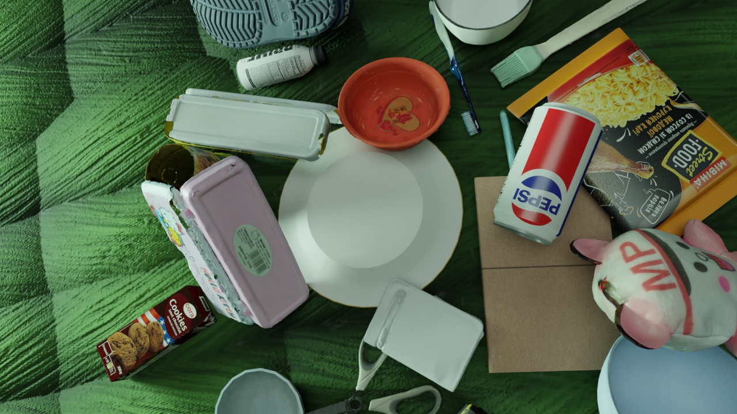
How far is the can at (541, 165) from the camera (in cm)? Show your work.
Edge pixels: (574, 107), (521, 236)
Actual size: about 14.2 cm
Apparent size = sqrt((574 - 521)^2 + (236 - 107)^2) = 139 px
Focal length: about 530 px
Distance from the camera = focal length * actual size / apparent size = 530 * 14.2 / 139 = 54.1 cm
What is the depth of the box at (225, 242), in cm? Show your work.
Edge pixels: (194, 176), (272, 326)
Actual size: about 19.2 cm
Apparent size = sqrt((272 - 194)^2 + (326 - 176)^2) = 169 px
Distance from the camera = focal length * actual size / apparent size = 530 * 19.2 / 169 = 60.2 cm
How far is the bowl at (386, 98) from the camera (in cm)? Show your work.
Edge pixels: (337, 103), (450, 103)
Actual size: about 13.5 cm
Apparent size = 450 - 337 = 113 px
Distance from the camera = focal length * actual size / apparent size = 530 * 13.5 / 113 = 63.3 cm
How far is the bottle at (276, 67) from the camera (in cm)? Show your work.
Edge pixels: (237, 77), (325, 52)
Actual size: about 11.9 cm
Apparent size = sqrt((325 - 237)^2 + (77 - 52)^2) = 91 px
Distance from the camera = focal length * actual size / apparent size = 530 * 11.9 / 91 = 69.3 cm
